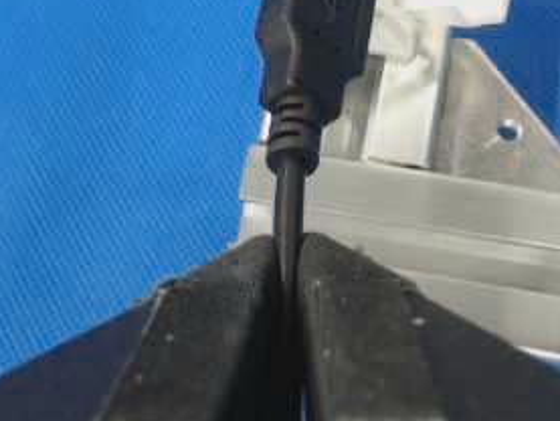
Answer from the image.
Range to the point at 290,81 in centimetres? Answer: 16.4 centimetres.
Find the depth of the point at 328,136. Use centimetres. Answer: 22.7 centimetres.
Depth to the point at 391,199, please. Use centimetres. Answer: 21.9 centimetres.
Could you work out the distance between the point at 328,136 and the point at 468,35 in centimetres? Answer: 5.4 centimetres.
